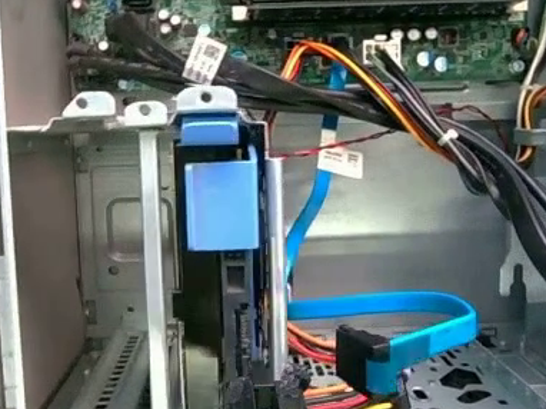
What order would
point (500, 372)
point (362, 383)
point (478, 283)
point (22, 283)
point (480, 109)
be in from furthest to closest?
1. point (478, 283)
2. point (480, 109)
3. point (500, 372)
4. point (22, 283)
5. point (362, 383)

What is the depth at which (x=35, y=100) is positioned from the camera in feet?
0.783

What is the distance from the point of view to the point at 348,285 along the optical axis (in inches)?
13.28

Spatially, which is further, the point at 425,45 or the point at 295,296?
the point at 295,296

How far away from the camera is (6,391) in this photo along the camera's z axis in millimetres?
157

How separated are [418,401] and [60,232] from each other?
19.0 cm

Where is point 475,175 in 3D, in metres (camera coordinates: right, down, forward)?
(0.088, -0.013, 0.254)

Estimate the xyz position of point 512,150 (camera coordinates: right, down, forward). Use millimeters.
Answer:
(128, -29, 314)

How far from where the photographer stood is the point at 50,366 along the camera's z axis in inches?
9.57

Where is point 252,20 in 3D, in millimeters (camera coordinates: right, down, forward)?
(-11, -96, 292)

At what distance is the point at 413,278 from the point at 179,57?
0.192m

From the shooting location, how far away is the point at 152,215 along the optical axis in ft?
0.549

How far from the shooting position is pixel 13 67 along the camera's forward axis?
0.716ft

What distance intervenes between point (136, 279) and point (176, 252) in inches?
6.26

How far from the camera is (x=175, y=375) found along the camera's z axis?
17.9 centimetres

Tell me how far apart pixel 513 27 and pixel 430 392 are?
0.193 metres

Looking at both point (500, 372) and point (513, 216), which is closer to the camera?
point (513, 216)

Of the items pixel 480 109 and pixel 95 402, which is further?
pixel 480 109

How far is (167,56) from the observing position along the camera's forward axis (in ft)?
0.770

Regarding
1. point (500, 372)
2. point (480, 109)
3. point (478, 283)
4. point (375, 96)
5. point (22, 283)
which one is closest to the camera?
point (22, 283)

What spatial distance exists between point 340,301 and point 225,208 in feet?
0.268

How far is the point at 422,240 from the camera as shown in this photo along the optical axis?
33.7 cm

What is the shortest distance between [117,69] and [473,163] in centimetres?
16.3
